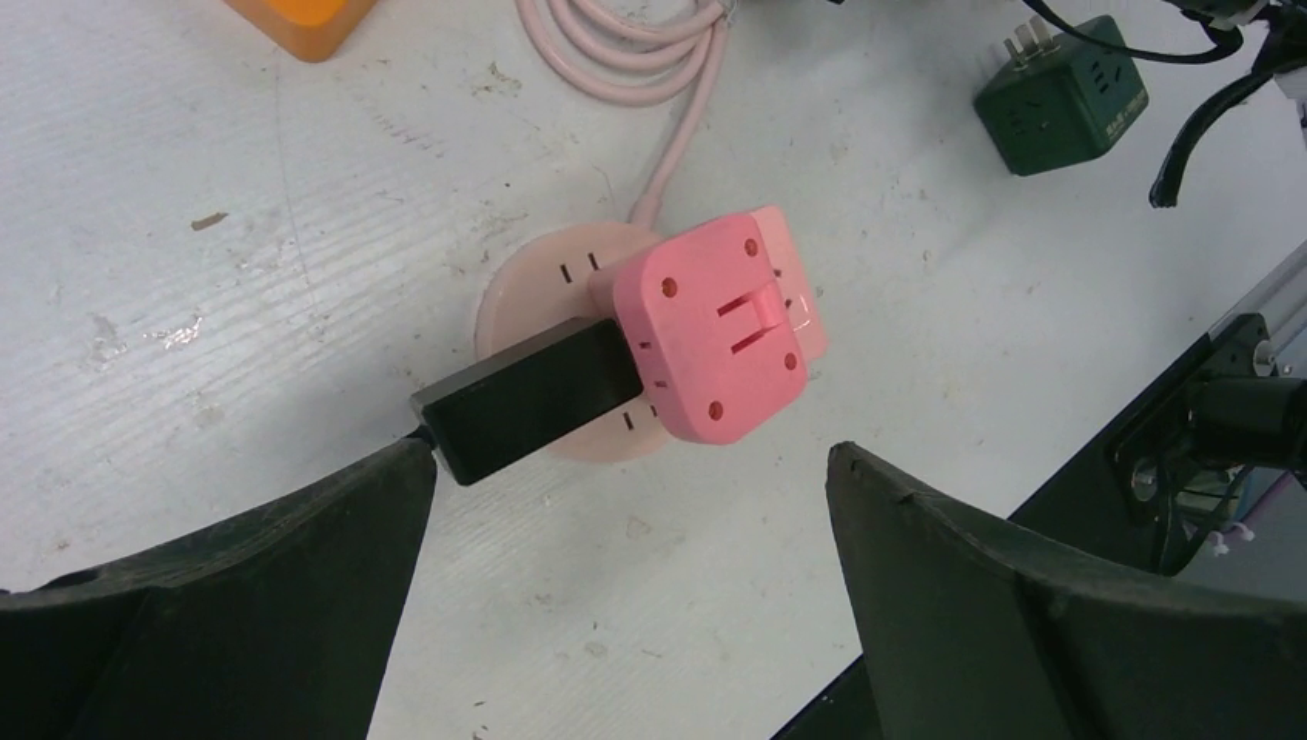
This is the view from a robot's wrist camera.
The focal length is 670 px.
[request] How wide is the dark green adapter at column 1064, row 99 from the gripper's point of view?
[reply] Around 7.4 cm across.
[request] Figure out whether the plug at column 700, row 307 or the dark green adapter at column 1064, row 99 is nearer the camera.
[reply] The plug, I think.
